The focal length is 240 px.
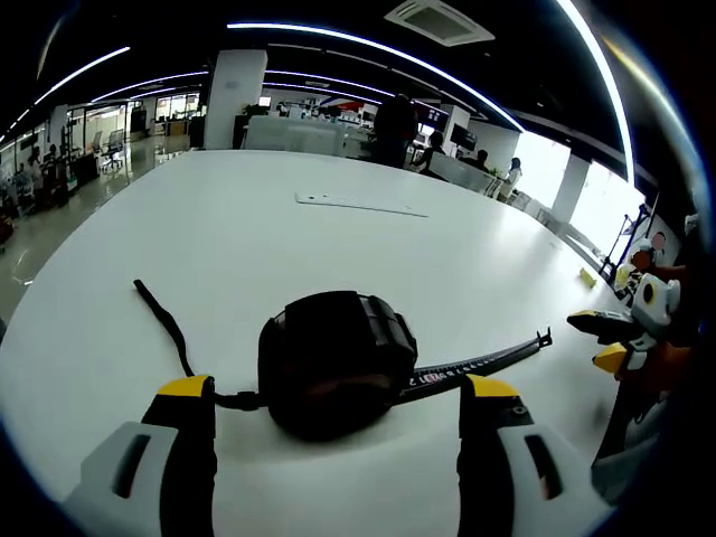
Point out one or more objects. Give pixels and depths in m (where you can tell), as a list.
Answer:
- ceiling vent (436, 20)
- white column (233, 100): 3.357 m
- standing person (394, 124): 2.244 m

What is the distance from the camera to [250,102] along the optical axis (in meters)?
3.600

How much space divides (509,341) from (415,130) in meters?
2.785

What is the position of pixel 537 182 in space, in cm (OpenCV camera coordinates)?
(454.6, -214.8, 399.2)

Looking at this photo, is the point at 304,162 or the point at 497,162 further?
the point at 497,162

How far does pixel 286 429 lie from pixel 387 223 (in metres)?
0.375

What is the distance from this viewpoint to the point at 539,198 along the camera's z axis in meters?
3.995

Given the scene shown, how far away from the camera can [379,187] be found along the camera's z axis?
2.092 feet

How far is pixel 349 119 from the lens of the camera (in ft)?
16.764

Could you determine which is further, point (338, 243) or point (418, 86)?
point (418, 86)

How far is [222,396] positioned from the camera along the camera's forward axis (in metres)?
0.123

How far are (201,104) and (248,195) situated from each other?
5.185 meters

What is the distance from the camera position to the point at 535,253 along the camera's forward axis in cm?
57.3

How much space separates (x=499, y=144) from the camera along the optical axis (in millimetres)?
4808

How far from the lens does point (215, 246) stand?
0.256m

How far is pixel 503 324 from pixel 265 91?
7114mm

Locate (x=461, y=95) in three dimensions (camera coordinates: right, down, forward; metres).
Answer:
(2.817, -4.399, 4.129)
